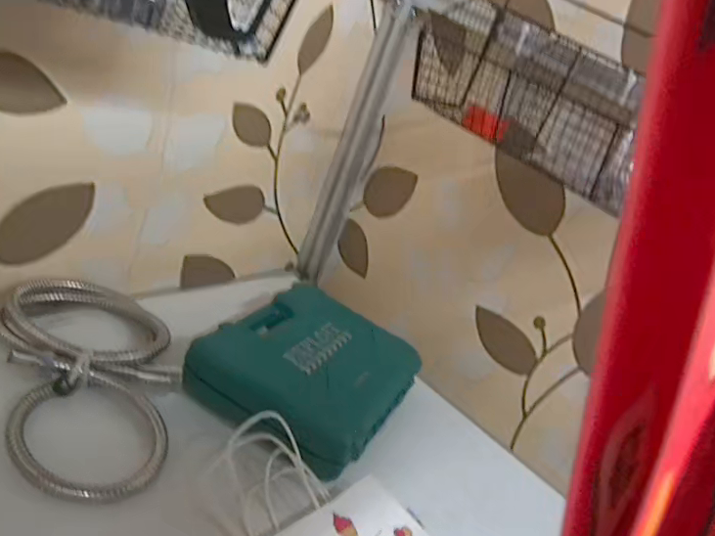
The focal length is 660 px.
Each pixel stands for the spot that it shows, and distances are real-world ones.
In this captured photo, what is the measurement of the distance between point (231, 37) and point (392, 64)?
1.409ft

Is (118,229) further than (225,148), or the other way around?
(225,148)

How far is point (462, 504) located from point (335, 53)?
1.804 ft

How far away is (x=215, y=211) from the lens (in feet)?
2.771

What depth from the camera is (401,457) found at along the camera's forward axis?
2.297 ft

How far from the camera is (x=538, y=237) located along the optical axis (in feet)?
2.754

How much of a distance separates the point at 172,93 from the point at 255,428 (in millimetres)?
342

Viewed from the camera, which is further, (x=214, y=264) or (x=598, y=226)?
(x=214, y=264)

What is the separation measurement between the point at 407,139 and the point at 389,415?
380 millimetres

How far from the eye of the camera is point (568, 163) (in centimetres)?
65.4

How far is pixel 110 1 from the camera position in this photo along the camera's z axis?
44.3 centimetres

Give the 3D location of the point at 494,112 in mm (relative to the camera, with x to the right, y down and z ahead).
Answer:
(144, -148, 690)

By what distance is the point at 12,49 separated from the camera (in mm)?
576

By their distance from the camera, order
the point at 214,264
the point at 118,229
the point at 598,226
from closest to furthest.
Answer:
the point at 118,229
the point at 598,226
the point at 214,264

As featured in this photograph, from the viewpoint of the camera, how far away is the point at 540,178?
0.833 m

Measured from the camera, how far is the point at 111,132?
683 mm

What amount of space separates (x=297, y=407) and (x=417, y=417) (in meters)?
0.213

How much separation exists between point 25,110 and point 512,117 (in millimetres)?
461

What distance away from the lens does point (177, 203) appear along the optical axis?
0.789m

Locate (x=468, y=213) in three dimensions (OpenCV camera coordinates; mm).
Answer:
(152, -66, 896)

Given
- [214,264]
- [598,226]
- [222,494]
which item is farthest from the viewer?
[214,264]

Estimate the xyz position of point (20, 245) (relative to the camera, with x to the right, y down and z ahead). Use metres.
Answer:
(-0.331, -0.018, 0.662)
